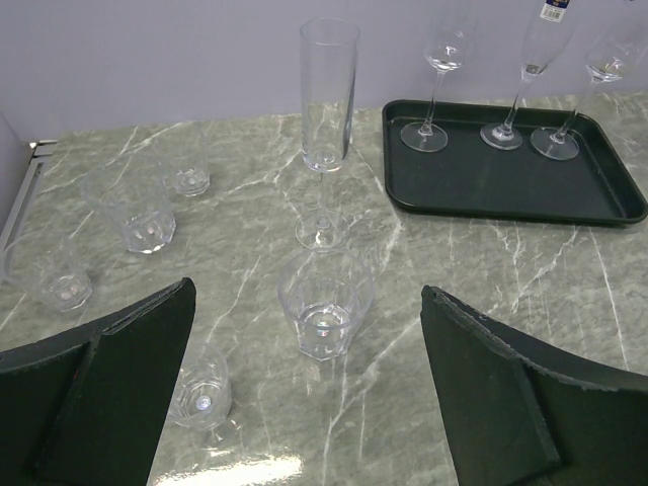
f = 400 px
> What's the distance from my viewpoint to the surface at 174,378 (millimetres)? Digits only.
131
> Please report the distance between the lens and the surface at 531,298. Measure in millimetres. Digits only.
446
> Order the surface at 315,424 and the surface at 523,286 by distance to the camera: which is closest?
surface at 315,424
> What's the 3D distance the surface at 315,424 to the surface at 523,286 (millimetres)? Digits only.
284
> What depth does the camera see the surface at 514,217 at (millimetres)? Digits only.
512
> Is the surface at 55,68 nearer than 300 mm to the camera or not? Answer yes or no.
no
